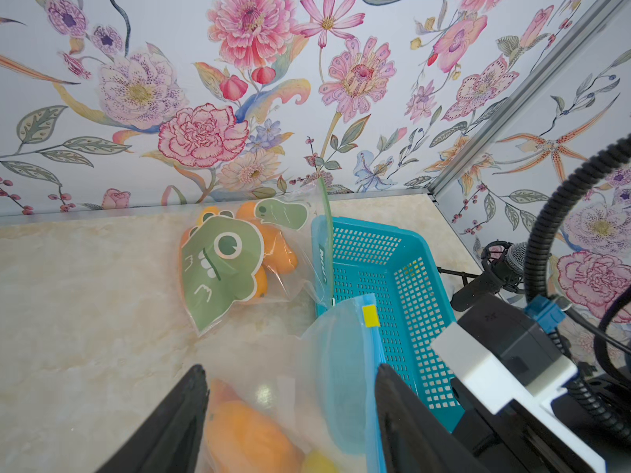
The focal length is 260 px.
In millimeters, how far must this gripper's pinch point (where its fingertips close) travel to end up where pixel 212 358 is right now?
377

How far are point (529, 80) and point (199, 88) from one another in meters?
0.78

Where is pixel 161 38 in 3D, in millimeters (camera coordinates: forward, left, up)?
(324, 201, 243)

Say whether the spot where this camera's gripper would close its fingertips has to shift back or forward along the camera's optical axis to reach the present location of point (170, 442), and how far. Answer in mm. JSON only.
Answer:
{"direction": "back", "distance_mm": 30}

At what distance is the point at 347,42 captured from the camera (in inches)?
17.17

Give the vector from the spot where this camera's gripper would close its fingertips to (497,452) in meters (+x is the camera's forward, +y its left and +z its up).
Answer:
(0.073, -0.115, -0.071)

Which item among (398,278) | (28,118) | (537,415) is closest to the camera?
(537,415)

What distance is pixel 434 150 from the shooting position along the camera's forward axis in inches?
31.00

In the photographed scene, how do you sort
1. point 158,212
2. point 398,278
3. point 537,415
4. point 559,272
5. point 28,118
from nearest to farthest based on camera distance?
point 537,415 < point 28,118 < point 158,212 < point 398,278 < point 559,272

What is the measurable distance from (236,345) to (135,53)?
1.390 feet

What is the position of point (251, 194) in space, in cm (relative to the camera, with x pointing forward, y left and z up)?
(61.9, 15.5, 9.3)

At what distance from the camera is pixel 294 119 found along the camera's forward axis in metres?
0.51

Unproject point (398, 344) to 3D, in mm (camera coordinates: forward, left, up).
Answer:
(548, -161, -200)

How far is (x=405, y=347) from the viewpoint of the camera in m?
0.55

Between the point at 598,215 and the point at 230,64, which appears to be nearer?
the point at 230,64

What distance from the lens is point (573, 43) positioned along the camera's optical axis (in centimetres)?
62.8

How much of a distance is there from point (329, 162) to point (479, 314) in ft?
1.76

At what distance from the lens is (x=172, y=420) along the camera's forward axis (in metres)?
0.07

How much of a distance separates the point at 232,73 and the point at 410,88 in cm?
37.2

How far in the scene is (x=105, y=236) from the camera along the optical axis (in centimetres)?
45.0

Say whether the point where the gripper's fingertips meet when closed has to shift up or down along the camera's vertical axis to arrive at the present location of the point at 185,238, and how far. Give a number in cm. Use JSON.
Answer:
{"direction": "up", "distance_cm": 4.5}

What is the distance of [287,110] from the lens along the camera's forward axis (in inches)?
19.09

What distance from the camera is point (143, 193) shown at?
0.50 m

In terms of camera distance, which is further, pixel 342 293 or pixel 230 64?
pixel 342 293

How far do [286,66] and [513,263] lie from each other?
0.50m

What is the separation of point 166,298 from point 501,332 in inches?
17.98

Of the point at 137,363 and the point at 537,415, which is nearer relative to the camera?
the point at 537,415
